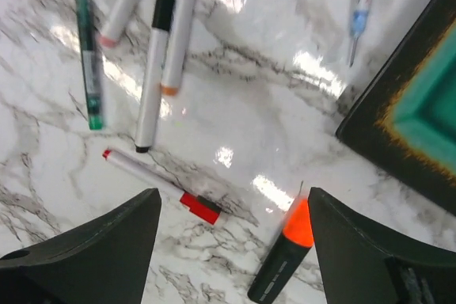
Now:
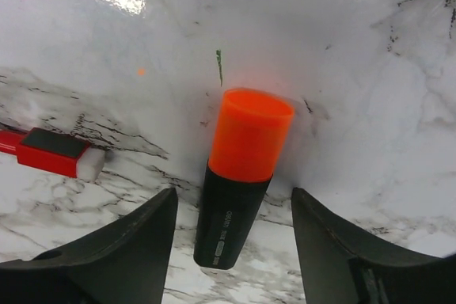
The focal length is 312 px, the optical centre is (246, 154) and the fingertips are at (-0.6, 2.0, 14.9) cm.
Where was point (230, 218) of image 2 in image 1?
[284, 266]
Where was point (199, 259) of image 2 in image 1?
[252, 294]
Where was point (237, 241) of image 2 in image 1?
[279, 285]
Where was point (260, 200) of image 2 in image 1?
[301, 260]
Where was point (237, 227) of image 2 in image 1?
[284, 275]
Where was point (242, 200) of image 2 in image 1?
[294, 256]
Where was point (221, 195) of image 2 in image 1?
[283, 250]
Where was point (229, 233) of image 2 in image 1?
[279, 277]
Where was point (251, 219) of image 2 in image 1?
[292, 271]
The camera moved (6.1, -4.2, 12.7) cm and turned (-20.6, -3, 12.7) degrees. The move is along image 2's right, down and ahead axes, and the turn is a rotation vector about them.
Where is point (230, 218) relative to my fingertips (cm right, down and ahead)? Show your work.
Match in image 1: (284, 266)
Lens distortion: small
With the camera's turn undone = (284, 266) rotated by (20.6, 3, -12.7) degrees = (309, 138)
Shift in y = 138 − 218 = -80 px
Pixels from centre = 138 − 154 = -16 px
Depth = (focal length × move down − pixels from centre × move ahead) ÷ shift = (312 × (-4.2) − (-16) × 12.7) ÷ (-80) = (-1310.4 − (-203.2)) ÷ (-80) = -1107.2 ÷ (-80) = 13.8 cm
Right of the camera = (x − centre x) × depth ÷ focal length = (230 − 246) × 13.8 ÷ 312 = -0.7 cm
Down from the camera = (y − centre y) × depth ÷ focal length = (218 − 154) × 13.8 ÷ 312 = 2.8 cm
Offset = (right, down, depth) − fingertips = (-0.7, 2.8, 13.8) − (-0.6, 2.0, 14.9) = (-0.1, 0.8, -1.1) cm
Between the fingers? yes
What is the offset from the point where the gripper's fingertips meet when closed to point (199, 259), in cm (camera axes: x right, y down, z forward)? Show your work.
Match in image 1: (252, 294)
Lens distortion: small
With the camera's turn undone = (252, 294) rotated by (20.6, 3, -12.7) degrees = (284, 169)
Shift in y = 169 − 259 = -90 px
Pixels from centre = 169 − 154 = 15 px
Depth = (focal length × move down − pixels from centre × move ahead) ÷ shift = (312 × (-4.2) − 15 × 12.7) ÷ (-90) = (-1310.4 − 190.5) ÷ (-90) = -1500.9 ÷ (-90) = 16.7 cm
Right of the camera = (x − centre x) × depth ÷ focal length = (199 − 246) × 16.7 ÷ 312 = -2.5 cm
Down from the camera = (y − centre y) × depth ÷ focal length = (259 − 154) × 16.7 ÷ 312 = 5.6 cm
Offset = (right, down, depth) − fingertips = (-2.5, 5.6, 16.7) − (-0.6, 2.0, 14.9) = (-1.9, 3.6, 1.8) cm
Between the fingers? no
